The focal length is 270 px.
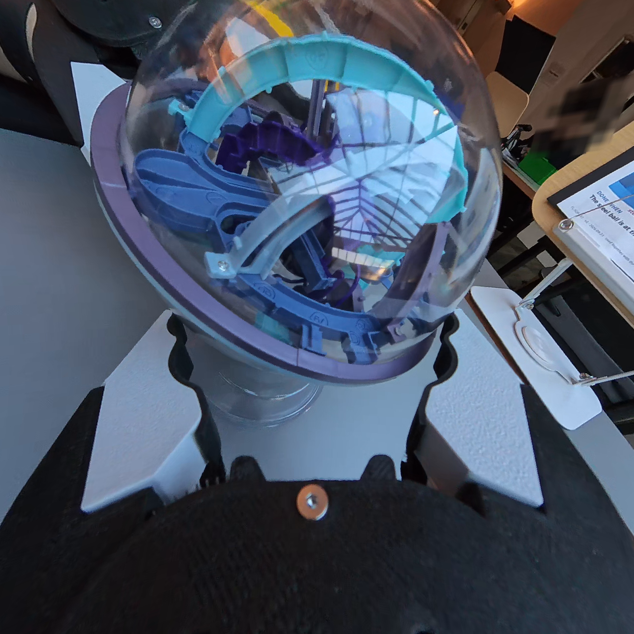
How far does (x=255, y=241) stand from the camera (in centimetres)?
8.6

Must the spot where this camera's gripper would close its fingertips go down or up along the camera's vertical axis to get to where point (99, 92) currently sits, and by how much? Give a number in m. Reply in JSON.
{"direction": "up", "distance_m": 0.095}

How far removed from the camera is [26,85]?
0.218 m

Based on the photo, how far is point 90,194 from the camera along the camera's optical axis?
0.699 ft

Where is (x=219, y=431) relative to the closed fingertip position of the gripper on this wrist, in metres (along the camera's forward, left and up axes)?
(0.010, 0.058, -0.083)

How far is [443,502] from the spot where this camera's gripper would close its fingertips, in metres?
0.117

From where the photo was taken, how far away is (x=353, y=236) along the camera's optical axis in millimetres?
84

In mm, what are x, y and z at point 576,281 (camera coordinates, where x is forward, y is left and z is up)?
(935, -913, 124)

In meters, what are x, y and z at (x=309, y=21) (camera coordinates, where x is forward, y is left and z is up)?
(0.081, 0.002, 0.090)

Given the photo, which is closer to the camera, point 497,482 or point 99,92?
point 497,482

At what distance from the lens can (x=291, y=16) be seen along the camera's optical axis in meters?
0.081

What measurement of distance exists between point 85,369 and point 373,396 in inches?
7.87

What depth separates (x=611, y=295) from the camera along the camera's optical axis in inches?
11.24

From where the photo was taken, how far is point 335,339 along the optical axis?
0.289ft

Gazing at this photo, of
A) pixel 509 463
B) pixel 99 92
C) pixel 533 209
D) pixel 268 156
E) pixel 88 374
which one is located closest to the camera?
pixel 509 463

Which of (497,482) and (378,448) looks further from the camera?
(378,448)

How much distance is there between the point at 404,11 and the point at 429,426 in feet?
0.419

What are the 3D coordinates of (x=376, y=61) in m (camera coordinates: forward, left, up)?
(0.079, -0.018, 0.076)

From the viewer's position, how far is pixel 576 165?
324 mm

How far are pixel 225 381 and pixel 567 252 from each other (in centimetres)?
40.7

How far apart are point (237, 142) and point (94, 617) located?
0.108m

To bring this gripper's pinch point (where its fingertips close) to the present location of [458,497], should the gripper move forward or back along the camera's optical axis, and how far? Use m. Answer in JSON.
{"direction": "back", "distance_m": 0.091}

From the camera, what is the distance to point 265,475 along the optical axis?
0.162 metres

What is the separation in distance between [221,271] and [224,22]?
0.077 m

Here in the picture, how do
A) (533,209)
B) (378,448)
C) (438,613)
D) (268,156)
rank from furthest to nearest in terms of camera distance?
(533,209) > (378,448) > (268,156) > (438,613)

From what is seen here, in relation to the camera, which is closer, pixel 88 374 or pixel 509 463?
pixel 509 463

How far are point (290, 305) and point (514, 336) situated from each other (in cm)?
44.2
